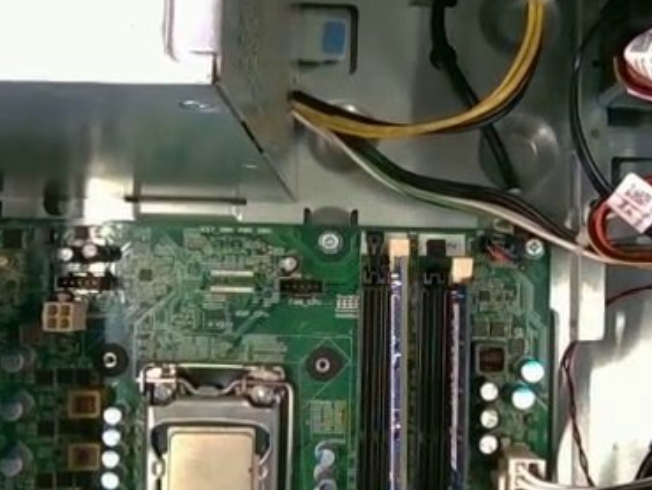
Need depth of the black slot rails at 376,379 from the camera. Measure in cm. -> Roughly 23.9 cm.
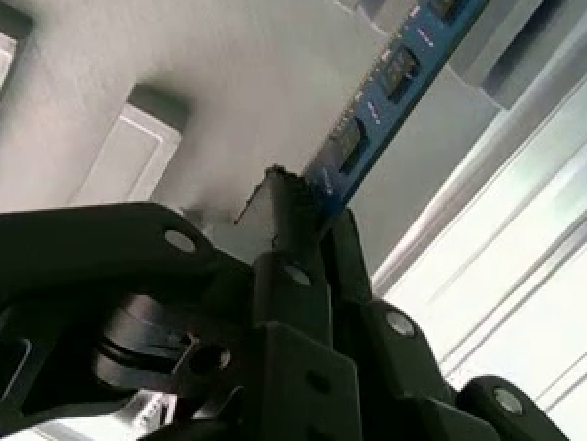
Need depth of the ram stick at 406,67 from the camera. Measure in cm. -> Roughly 15.3 cm.
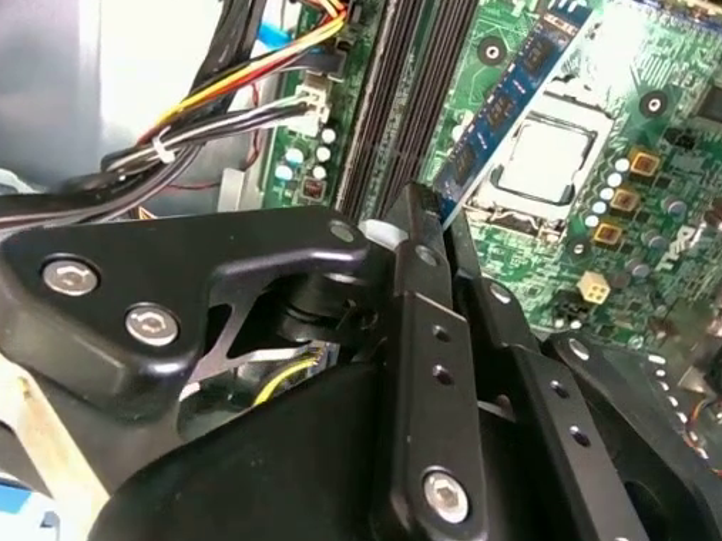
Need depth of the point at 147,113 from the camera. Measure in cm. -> Roughly 27.2 cm.
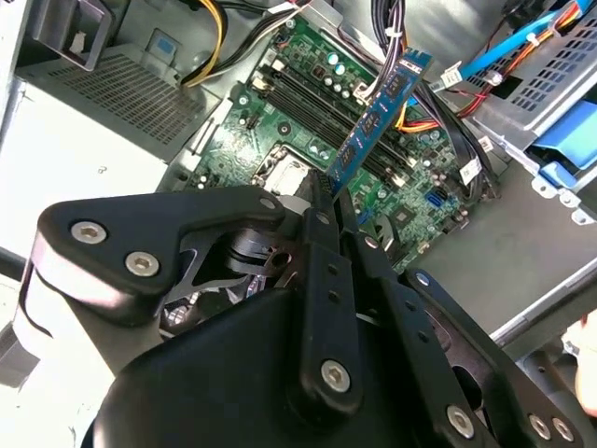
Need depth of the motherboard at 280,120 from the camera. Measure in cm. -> Roughly 32.9 cm.
